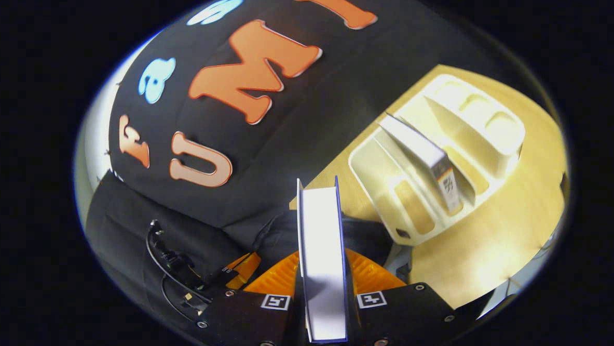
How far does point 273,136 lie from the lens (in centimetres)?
58.0

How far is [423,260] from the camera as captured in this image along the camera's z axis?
0.888ft

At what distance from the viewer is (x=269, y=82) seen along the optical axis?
432 millimetres

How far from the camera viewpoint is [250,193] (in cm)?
70.2

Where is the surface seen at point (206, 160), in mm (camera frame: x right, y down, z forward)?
(-388, -61, 560)

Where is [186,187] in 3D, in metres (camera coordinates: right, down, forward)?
(-0.514, 0.061, 0.571)

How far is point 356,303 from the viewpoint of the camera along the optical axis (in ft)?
0.177

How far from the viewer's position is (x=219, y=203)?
25.94 inches

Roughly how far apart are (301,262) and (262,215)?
73.7 cm

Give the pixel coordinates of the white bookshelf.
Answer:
(482, 120)

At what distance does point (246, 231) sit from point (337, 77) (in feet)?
2.890

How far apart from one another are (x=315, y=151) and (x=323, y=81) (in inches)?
12.52

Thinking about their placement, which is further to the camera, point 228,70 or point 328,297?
point 228,70

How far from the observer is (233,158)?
1.949 ft

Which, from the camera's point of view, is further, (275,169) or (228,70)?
(275,169)

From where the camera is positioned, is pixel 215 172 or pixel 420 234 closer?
pixel 420 234

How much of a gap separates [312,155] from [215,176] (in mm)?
415

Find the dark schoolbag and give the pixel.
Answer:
[371,232]

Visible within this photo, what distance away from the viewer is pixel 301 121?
1.849 ft
